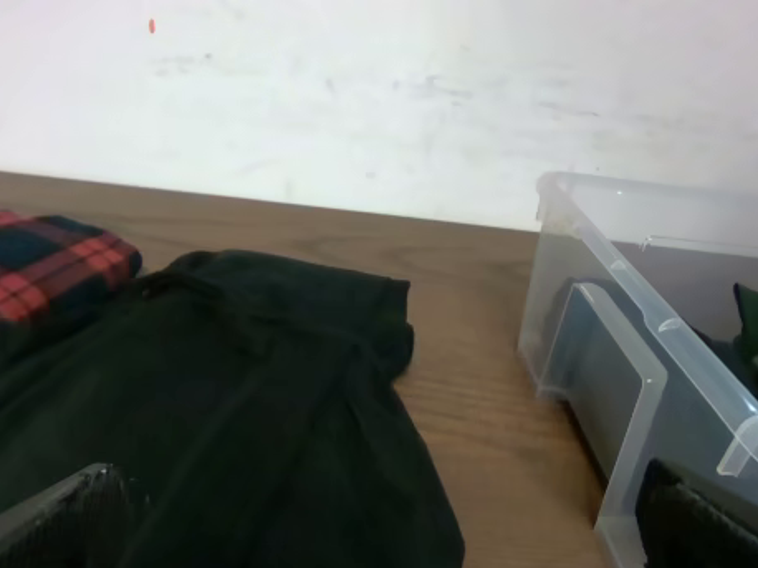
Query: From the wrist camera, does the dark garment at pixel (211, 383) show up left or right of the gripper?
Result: left
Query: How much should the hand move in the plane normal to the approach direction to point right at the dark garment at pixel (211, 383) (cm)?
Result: left: 8.1, down: 8.7
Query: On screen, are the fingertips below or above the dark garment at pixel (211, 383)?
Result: below
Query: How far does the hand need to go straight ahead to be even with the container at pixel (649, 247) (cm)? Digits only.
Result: 28.6
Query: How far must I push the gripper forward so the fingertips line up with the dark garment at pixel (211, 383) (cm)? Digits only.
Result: 15.6
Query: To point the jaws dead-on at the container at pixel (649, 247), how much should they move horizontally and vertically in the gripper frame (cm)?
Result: right: 19.8, down: 6.2
